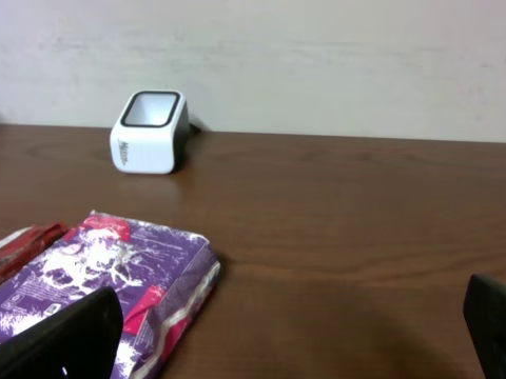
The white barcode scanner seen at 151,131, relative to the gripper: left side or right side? I'm going with left.
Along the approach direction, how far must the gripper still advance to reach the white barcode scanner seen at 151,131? 14.9 inches along the approach axis.
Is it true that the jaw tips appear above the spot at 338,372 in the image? Yes.
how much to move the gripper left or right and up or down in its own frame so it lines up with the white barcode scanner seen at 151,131 The gripper should go 7.2 inches to the left and 2.0 inches down.
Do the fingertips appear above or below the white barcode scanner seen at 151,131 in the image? In the image, the fingertips are below the white barcode scanner seen at 151,131.
